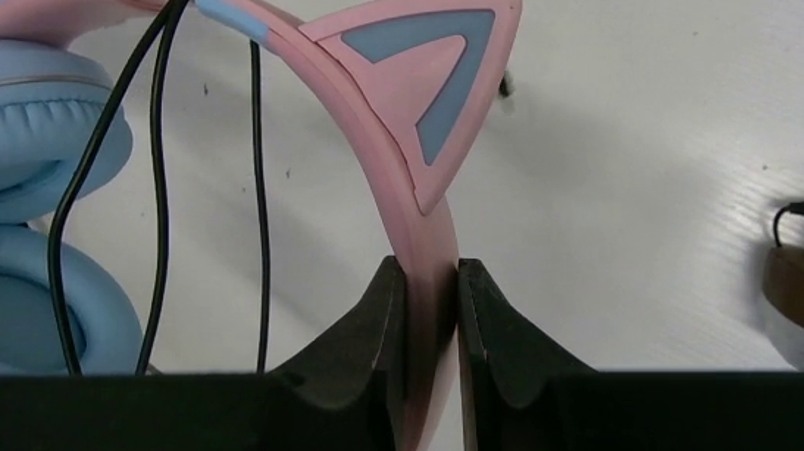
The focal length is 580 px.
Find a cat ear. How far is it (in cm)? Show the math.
Position in the image: (425, 55)
Edges: (375, 112), (519, 16)
Apparent size = √((519 − 375)² + (112 − 16)²) = 173 px
Real size ≈ 3.8 cm
Depth = focal length × real size ÷ apparent size = 580 × 3.8 ÷ 173 = 12.7 cm
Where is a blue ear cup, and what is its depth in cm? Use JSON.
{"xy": [33, 96], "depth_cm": 15.9}
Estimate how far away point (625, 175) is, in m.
0.342
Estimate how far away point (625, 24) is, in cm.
34.4
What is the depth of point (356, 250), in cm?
41.0
